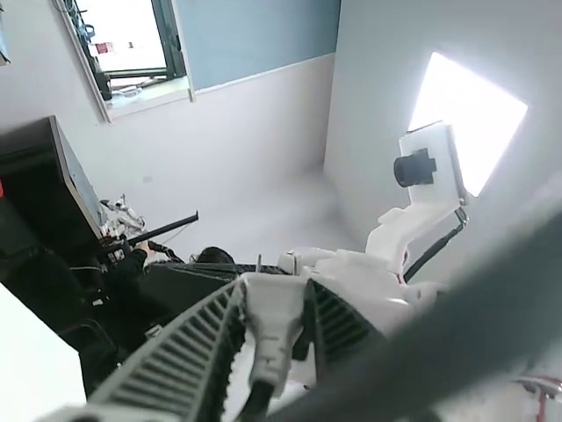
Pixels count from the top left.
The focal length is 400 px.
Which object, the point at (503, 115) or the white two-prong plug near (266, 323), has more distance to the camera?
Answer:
The point at (503, 115), by depth.
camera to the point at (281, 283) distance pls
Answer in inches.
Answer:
That's 4.9 inches.
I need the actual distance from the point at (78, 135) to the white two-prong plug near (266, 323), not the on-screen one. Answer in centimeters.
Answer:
It comes to 217.1 centimeters.
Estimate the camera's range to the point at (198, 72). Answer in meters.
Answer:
Maybe 2.001 meters.
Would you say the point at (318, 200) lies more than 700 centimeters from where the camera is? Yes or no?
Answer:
no
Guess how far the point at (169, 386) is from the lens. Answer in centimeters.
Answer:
It's 8.4 centimeters away.
